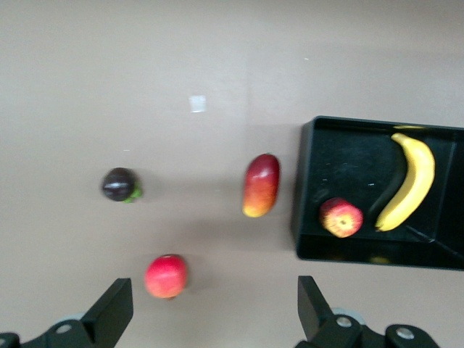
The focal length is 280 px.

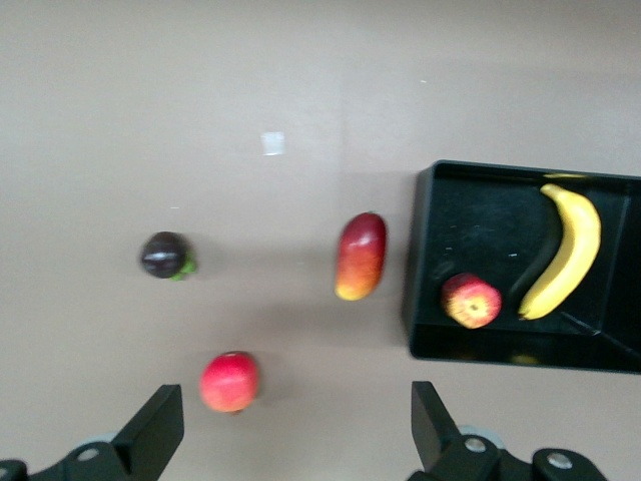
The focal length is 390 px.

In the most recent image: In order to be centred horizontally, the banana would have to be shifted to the left.
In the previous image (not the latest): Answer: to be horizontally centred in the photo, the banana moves left.
